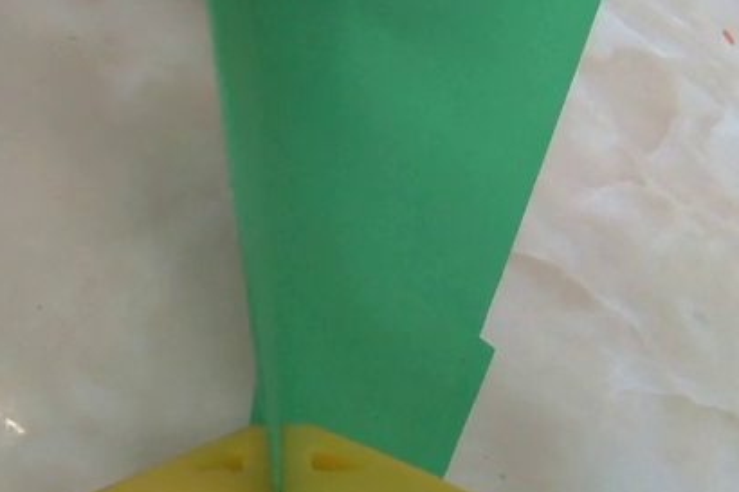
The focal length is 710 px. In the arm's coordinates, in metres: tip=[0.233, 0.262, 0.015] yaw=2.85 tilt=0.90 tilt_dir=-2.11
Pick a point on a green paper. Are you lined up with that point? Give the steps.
Green paper: pixel (392, 105)
Spot straight below the gripper: (263, 466)
Gap right in the image ~ 0.022 m
Gap up in the image ~ 0.059 m
Image right, in the arm's axes = (cos(yaw), sin(yaw)) = (cos(2.85), sin(2.85)) = (-0.958, 0.287)
Image up, in the arm's axes = (-sin(yaw), cos(yaw)) = (-0.287, -0.958)
Move = gap right * image right + gap up * image up = 0.022 * (-0.958, 0.287) + 0.059 * (-0.287, -0.958) = (-0.038, -0.050) m
Goal = tip + move = (0.233, 0.262) + (-0.038, -0.050) = (0.195, 0.212) m
Length of the move = sqrt((-0.038)**2 + (-0.050)**2) = 0.063 m
Lined up (within 0.02 m)? 0.063 >= 0.02, so no
